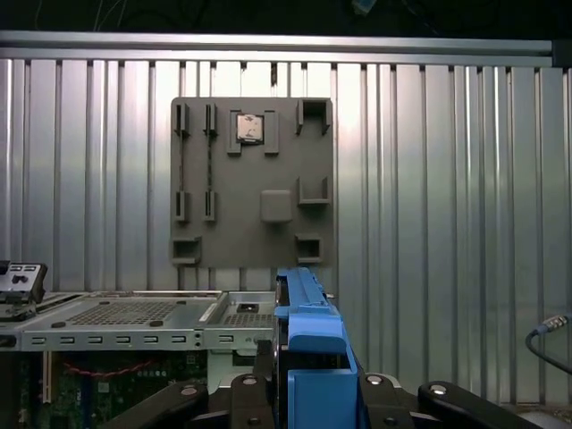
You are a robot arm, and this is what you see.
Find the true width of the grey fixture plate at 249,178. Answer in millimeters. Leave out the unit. 203
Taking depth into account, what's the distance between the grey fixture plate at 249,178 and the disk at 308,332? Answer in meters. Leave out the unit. 0.354
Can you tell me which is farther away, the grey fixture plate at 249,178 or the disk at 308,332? grey fixture plate
